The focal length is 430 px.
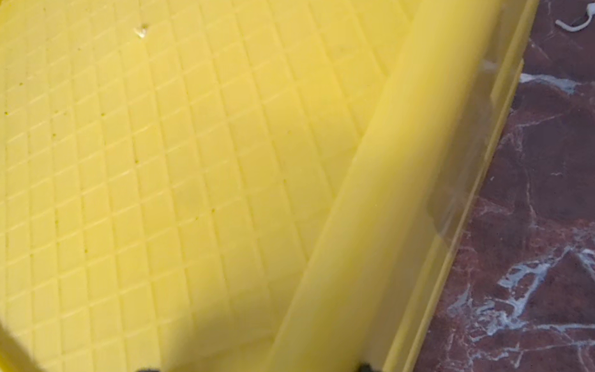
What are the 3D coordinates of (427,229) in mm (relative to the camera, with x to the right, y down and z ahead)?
(29, 9, 103)

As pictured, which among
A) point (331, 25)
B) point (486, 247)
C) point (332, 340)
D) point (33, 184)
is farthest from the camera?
point (486, 247)

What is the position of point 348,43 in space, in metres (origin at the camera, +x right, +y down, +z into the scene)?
(0.012, -0.033, 0.106)

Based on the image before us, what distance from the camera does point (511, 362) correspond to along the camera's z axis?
276 millimetres

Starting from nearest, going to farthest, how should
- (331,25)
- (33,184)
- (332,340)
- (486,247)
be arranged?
(332,340)
(331,25)
(33,184)
(486,247)

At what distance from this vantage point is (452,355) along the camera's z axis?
0.286m

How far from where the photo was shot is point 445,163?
3.75 inches

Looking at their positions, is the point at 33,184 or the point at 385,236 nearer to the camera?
the point at 385,236

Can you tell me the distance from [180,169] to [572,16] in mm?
311

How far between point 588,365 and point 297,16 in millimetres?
258

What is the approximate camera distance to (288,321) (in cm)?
8.9

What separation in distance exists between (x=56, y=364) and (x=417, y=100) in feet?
0.363

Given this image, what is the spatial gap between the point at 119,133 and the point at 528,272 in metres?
0.257

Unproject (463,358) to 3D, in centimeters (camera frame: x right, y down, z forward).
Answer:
(9.9, 9.6, 28.4)

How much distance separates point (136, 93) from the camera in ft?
0.422

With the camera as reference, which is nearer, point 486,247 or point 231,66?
point 231,66

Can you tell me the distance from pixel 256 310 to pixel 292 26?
0.068 m

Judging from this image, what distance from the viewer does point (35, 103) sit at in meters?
0.146

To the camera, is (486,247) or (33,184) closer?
(33,184)

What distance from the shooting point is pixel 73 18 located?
14.9cm

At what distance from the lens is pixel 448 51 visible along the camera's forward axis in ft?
0.296

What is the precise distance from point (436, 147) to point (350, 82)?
0.086ft

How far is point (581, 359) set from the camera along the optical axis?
0.267 m
